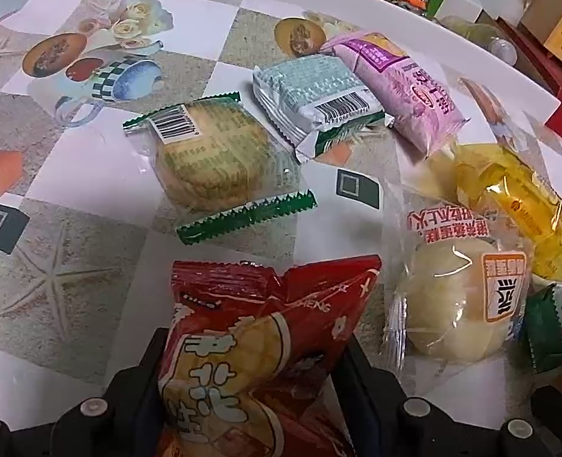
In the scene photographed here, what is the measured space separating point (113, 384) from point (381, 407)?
0.066 meters

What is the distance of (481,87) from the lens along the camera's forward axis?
0.308m

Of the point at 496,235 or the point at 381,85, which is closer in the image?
the point at 496,235

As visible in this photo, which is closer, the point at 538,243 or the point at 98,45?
the point at 538,243

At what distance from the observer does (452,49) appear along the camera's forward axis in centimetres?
31.9

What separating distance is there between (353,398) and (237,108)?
0.451ft

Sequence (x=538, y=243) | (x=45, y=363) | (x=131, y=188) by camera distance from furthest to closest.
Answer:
(x=538, y=243)
(x=131, y=188)
(x=45, y=363)

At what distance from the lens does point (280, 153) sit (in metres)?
0.188

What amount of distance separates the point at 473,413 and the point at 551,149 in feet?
1.025

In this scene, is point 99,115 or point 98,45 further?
point 98,45

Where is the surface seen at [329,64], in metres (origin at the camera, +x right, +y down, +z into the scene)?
(0.030, -0.097, 0.202)

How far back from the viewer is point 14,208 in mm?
129

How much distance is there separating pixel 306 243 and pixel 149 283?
69 millimetres

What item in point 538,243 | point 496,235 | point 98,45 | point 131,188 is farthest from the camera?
point 98,45

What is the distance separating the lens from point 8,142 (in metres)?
0.145

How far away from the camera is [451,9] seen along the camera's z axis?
53.0cm

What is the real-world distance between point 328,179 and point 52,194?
0.440 ft

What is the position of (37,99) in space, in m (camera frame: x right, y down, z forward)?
(-0.134, -0.075, 0.165)

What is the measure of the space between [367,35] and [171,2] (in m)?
0.145

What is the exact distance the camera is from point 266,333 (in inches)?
3.21

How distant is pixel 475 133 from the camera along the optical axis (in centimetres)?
26.5

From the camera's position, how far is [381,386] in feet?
0.276

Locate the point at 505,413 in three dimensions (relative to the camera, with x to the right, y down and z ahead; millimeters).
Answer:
(115, 90, 143)
